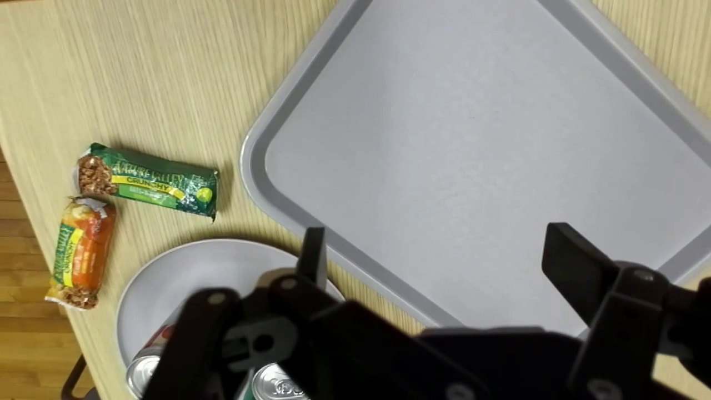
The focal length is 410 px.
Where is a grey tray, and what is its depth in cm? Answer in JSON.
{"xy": [470, 121], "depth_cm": 36.2}
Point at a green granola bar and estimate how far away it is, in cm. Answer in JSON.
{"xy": [126, 174], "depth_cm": 36.5}
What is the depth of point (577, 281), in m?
0.138
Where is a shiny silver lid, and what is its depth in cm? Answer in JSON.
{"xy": [141, 368], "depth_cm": 33.2}
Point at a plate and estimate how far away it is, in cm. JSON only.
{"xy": [211, 263], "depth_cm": 41.6}
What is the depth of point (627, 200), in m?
0.381
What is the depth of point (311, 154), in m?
0.377
